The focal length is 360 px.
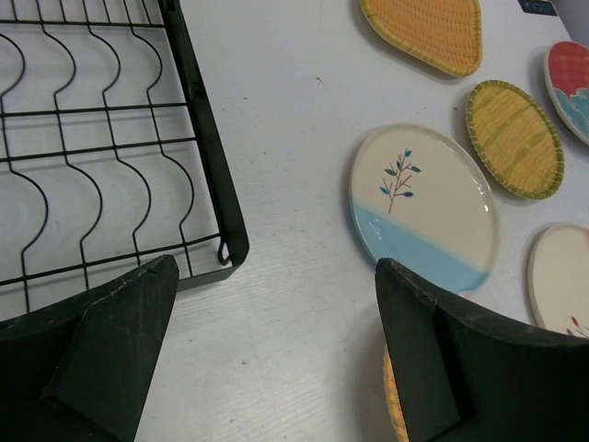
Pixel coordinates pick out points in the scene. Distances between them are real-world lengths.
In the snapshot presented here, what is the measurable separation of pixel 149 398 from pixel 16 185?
0.603 ft

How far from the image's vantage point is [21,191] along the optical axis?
0.857ft

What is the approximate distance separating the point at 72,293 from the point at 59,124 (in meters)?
0.13

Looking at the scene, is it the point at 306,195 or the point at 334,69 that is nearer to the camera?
the point at 306,195

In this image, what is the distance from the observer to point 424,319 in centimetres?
9.5

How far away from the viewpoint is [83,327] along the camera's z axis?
0.275 ft

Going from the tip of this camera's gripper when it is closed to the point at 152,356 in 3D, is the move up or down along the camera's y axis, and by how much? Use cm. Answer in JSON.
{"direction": "down", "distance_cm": 2.9}

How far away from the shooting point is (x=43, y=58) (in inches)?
11.69

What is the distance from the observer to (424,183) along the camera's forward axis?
1.366 ft

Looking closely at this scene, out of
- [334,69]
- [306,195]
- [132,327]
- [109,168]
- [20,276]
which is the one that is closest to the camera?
[132,327]

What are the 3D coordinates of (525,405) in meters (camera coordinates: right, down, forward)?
(0.038, 0.029, 0.058)

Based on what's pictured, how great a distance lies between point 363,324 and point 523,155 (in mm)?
357

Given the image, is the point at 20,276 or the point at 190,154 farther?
the point at 190,154

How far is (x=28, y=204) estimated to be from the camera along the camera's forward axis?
26.1 cm

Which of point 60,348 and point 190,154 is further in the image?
point 190,154

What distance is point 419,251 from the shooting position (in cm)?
38.5

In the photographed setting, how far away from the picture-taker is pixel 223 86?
1.191 feet

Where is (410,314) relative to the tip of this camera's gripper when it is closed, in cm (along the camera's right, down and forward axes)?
(4.2, 1.0, -4.4)

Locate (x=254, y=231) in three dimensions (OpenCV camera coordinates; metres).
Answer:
(-0.030, 0.007, 0.331)

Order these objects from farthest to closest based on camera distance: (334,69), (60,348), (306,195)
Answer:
(334,69), (306,195), (60,348)

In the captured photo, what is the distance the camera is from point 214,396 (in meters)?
0.28

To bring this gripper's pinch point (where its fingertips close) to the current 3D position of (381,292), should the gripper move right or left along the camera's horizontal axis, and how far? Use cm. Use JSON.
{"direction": "right", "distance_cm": 4.2}

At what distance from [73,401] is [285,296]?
0.25m

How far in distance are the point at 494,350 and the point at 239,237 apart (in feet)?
0.71

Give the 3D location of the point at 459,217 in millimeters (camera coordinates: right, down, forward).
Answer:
(202, -8, 422)

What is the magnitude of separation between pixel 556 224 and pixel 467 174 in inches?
6.13

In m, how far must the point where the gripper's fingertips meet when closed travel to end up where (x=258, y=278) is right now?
0.17
